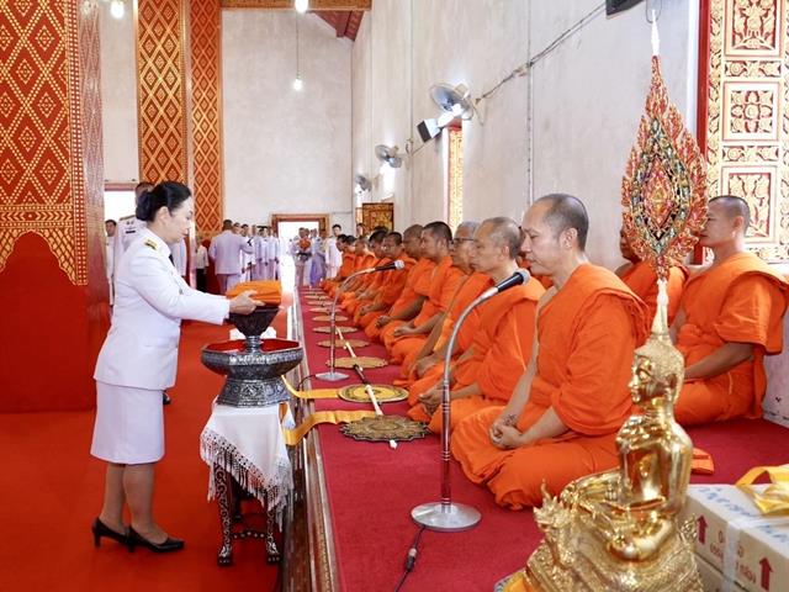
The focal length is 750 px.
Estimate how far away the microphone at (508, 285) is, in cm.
218.2
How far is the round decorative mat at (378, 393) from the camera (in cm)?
423.4
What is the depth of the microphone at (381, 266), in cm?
416.2
